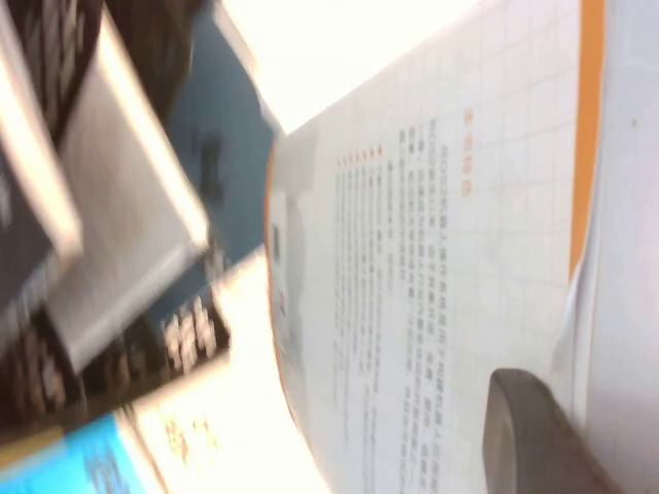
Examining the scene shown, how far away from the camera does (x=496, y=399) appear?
4.22 inches

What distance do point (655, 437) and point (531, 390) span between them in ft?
0.063

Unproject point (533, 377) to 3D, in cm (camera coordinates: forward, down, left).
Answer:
(10.6, 2.1, -3.5)

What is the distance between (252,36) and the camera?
23.79 inches

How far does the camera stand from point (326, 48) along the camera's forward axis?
69.0 cm

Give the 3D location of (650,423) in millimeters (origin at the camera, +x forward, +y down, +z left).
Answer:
(96, 26, -50)

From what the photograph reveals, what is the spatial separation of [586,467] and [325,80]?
710 millimetres

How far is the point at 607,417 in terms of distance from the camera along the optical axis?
9.7cm

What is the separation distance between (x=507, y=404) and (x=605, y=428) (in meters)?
0.018

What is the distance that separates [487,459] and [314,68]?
64.8cm

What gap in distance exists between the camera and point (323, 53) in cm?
69.3

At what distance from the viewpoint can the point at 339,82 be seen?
2.520 feet

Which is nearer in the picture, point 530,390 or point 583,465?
point 583,465

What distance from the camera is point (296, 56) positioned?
671mm

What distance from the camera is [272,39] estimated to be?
2.047 ft

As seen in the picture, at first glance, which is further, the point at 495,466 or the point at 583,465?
the point at 495,466
